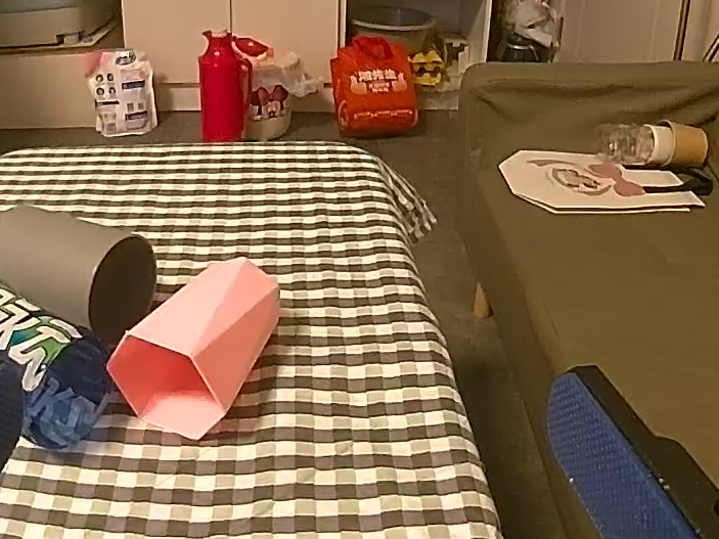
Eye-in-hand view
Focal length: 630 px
Q: Looking at the pink hexagonal cup, how wide is it? In centimeters, please. A rough figure will do. Digits only.
A: 6
Q: From this vantage point, how far off is the pink hexagonal cup? In centimeters, please. A rough figure will do. Digits only.
A: 33
